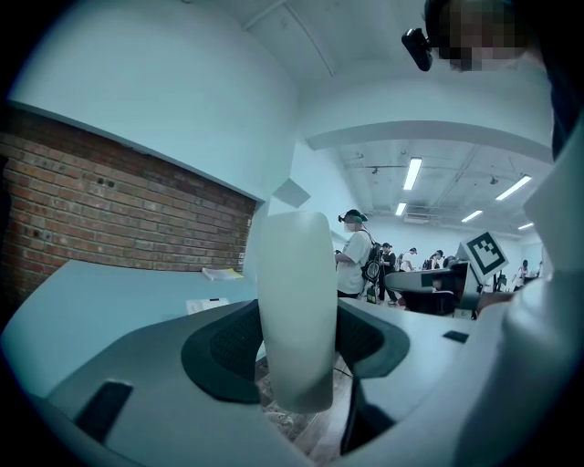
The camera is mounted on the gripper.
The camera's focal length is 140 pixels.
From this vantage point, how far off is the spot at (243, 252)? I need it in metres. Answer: ~1.20 metres
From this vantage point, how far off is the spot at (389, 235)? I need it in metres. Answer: ~4.76 metres
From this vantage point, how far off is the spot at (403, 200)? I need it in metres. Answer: ~3.69 metres
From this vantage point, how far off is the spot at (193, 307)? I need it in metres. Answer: ~0.38 metres
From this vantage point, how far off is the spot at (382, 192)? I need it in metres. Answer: ~3.66 metres
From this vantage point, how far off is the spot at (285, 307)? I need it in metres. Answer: ~0.07 metres
